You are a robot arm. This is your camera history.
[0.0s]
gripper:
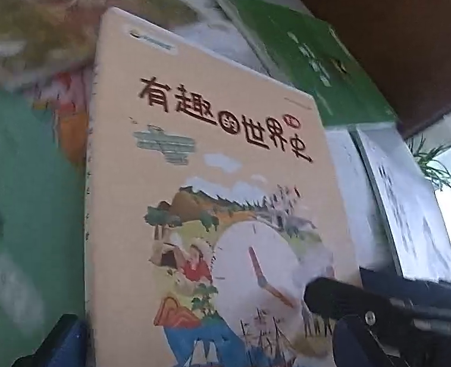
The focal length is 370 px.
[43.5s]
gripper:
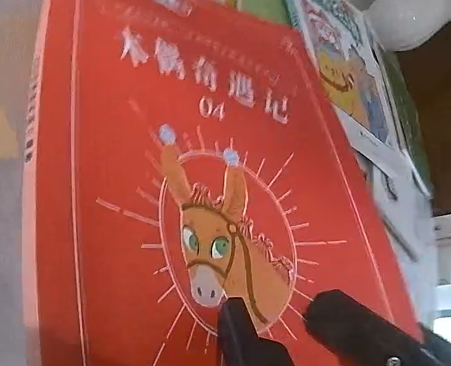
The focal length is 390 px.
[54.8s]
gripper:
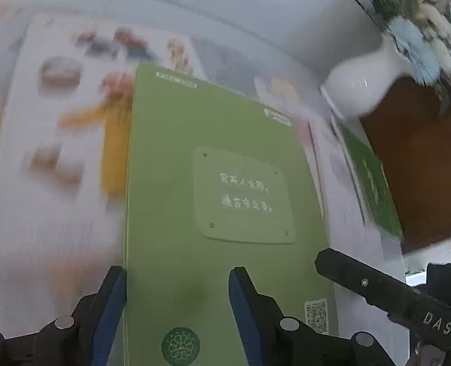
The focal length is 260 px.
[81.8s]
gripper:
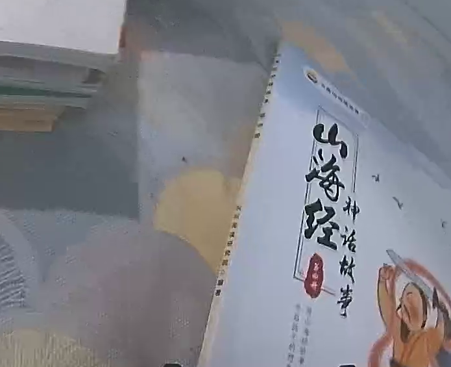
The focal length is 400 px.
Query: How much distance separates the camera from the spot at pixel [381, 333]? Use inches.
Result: 6.5 inches
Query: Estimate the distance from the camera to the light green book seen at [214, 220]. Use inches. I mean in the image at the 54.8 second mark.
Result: 5.7 inches
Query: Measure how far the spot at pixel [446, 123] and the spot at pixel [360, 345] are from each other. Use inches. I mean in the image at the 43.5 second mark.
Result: 21.8 inches
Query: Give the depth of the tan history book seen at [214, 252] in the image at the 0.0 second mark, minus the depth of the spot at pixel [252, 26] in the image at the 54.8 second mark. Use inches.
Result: -8.0 inches
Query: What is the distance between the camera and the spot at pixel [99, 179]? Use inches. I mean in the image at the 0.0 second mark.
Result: 5.2 inches
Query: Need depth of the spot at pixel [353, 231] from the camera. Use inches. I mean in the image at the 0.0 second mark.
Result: 10.0 inches
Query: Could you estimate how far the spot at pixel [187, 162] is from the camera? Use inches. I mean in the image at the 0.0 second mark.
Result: 6.5 inches
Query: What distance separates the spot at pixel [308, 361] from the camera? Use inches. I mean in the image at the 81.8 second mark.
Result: 5.4 inches
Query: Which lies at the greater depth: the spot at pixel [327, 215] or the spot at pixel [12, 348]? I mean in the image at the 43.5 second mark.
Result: the spot at pixel [327, 215]
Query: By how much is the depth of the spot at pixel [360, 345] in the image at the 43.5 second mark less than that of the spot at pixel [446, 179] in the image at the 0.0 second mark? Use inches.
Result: 55.8 inches
